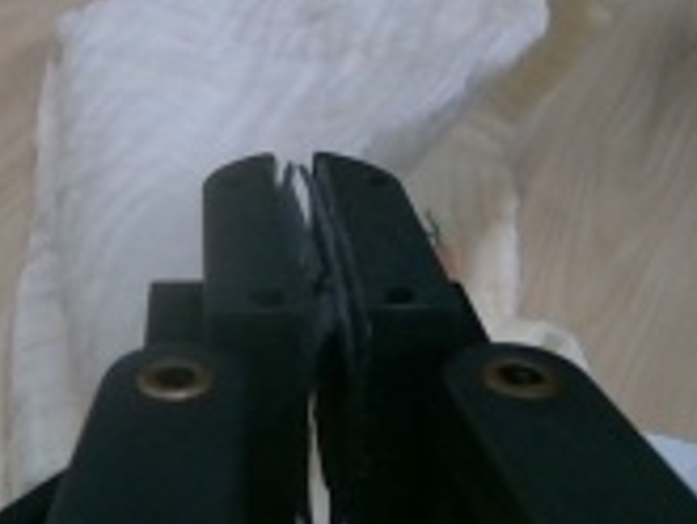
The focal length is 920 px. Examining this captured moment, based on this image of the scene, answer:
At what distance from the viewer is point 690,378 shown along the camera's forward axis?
0.942 feet

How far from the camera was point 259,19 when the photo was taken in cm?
20.7

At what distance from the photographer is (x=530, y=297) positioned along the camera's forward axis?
0.917 ft

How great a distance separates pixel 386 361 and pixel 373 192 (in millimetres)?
25

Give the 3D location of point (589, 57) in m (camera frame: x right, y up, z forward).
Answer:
(0.098, 0.085, 0.391)

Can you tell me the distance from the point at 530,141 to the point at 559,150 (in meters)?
0.012

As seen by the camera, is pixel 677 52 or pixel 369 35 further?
pixel 677 52

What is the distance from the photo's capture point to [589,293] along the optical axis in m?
0.291

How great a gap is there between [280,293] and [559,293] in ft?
0.715

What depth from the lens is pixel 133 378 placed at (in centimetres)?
6.8

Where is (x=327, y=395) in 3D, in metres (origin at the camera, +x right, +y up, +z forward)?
(-0.002, -0.012, 0.085)

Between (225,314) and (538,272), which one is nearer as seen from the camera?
(225,314)

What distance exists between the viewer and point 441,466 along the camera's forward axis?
0.248 feet

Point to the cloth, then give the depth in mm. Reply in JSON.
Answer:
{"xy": [369, 27], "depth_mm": 194}

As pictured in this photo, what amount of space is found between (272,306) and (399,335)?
1.0 cm

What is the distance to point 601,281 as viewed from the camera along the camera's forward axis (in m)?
0.298

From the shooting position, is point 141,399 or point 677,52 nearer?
point 141,399

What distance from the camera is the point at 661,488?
0.063 meters
